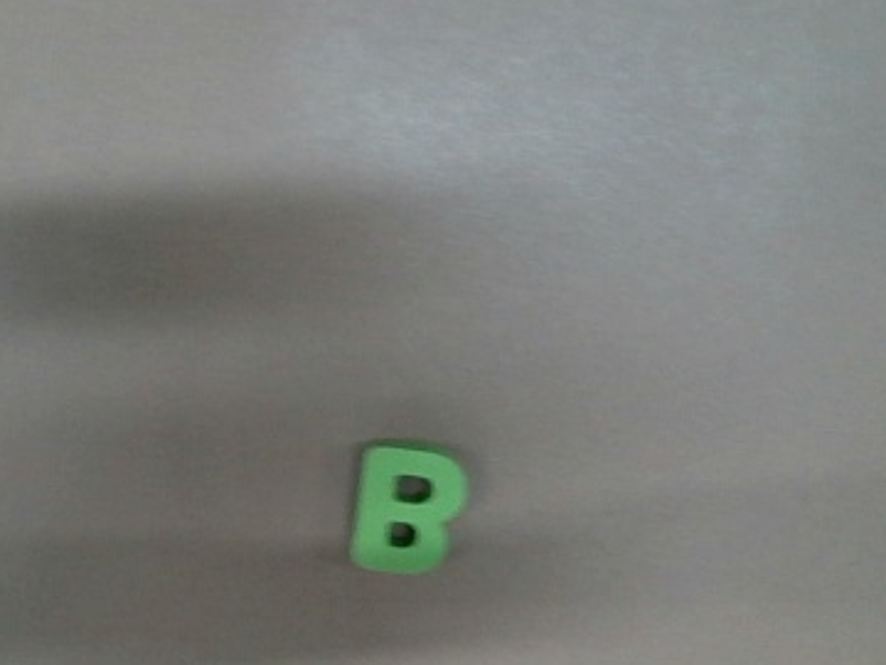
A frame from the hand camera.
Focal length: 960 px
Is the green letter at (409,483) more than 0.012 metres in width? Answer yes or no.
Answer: yes
